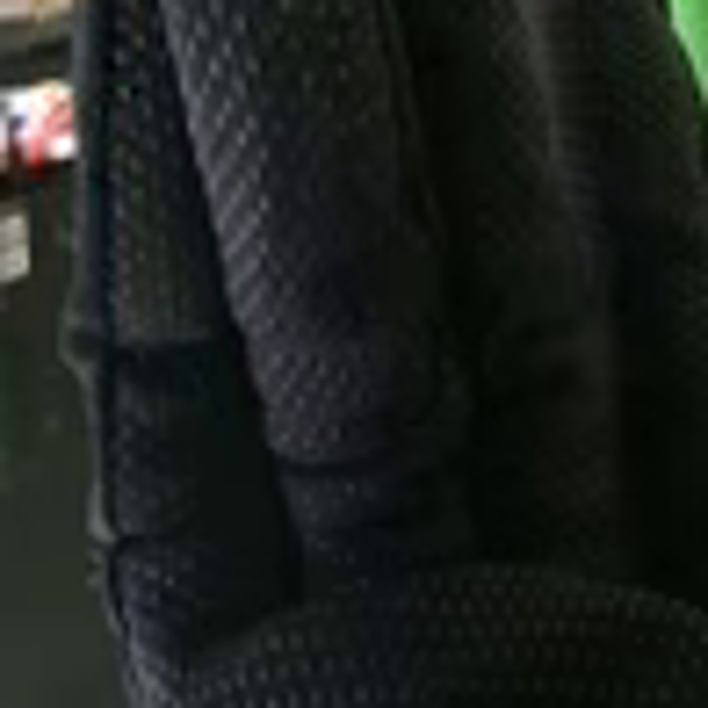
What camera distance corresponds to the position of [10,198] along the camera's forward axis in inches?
32.32

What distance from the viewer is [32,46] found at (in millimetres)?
792

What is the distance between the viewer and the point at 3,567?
0.82 metres

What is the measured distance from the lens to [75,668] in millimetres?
863

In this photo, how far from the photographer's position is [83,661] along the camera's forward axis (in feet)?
2.84

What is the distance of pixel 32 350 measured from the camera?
2.742 feet

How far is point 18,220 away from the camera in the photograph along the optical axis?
0.83m

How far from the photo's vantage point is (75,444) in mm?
861
